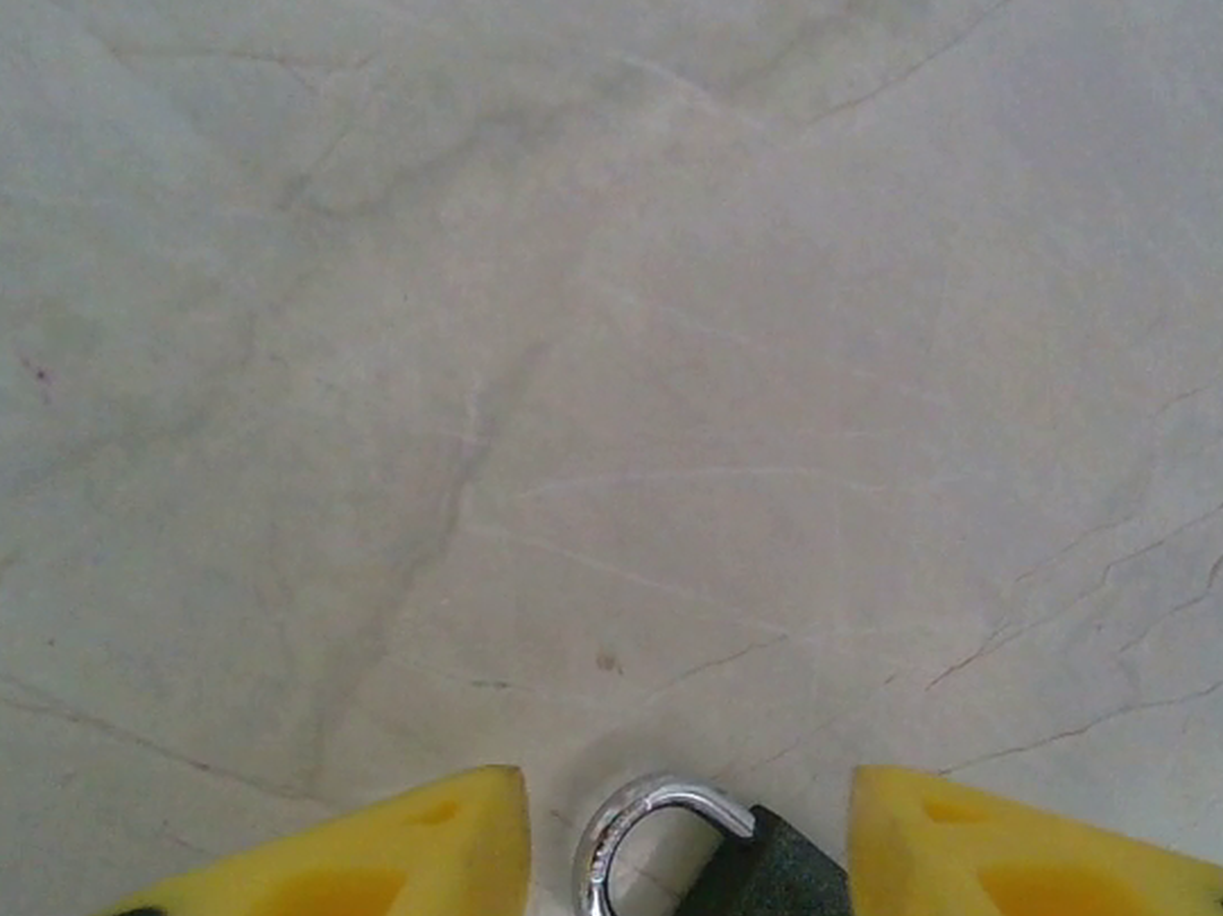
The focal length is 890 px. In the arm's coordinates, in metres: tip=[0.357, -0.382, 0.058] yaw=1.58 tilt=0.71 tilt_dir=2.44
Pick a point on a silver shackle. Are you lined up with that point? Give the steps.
Silver shackle: pixel (640, 797)
Spot straight below the gripper: (563, 745)
Offset right in the image ≈ 0.012 m
Offset up in the image ≈ -0.009 m
Image right, in the arm's axes = (cos(yaw), sin(yaw)) = (cos(1.58), sin(1.58)) = (-0.009, 1.000)
Image up, in the arm's axes = (-sin(yaw), cos(yaw)) = (-1.000, -0.009)
Move = offset right × image right + offset up × image up = 0.012 × (-0.009, 1.000) + (-0.009) × (-1.000, -0.009) = (0.009, 0.012) m
Goal = tip + move = (0.357, -0.382) + (0.009, 0.012) = (0.366, -0.370) m
Length of the move = √(0.009² + 0.012²) = 0.015 m
Lined up (within 0.02 m)? 0.015 < 0.02, so yes
